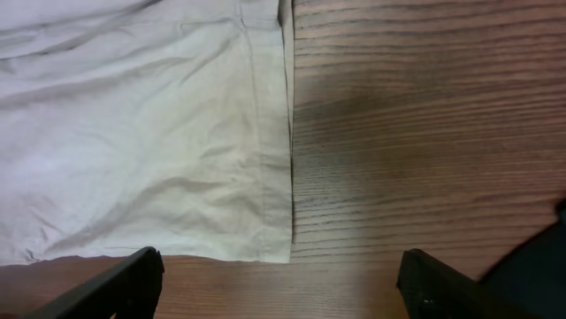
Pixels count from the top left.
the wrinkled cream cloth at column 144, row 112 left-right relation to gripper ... left
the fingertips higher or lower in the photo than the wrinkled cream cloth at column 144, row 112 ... lower
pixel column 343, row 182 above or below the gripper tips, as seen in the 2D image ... above
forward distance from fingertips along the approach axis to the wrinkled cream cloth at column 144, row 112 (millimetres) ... 193
